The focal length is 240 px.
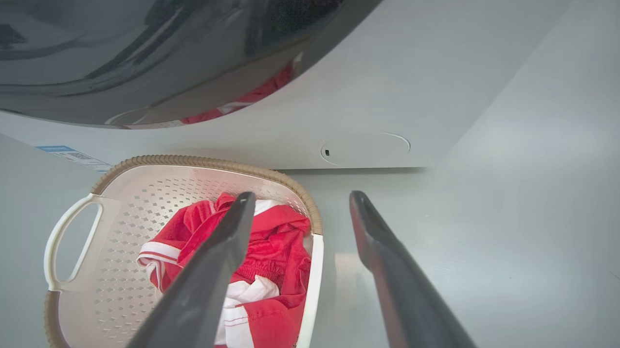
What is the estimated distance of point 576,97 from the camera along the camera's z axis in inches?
13.90

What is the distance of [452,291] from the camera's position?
11.63 inches

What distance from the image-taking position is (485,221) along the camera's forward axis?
321 mm

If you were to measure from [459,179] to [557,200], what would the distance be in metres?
0.125

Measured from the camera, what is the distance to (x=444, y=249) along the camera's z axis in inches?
12.54

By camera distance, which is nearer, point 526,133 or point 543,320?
point 543,320

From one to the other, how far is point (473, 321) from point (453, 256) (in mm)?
81

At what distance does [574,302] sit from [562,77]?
340 millimetres

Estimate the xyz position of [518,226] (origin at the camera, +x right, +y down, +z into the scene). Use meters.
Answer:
(0.280, 0.070, 0.308)

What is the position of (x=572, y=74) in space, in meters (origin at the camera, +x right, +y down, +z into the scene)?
(0.418, -0.161, 0.369)

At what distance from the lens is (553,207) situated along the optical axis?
0.306 m

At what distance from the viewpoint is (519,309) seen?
0.887 feet

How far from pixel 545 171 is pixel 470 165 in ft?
0.317

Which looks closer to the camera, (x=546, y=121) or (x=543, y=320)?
(x=543, y=320)

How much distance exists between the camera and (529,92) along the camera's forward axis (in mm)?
375

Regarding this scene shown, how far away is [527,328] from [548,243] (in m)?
0.111

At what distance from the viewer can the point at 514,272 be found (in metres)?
0.288

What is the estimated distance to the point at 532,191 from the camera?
32.0 cm

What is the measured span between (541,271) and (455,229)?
111 millimetres

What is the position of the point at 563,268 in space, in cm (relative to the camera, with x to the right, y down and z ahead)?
(31.9, 11.7, 27.6)
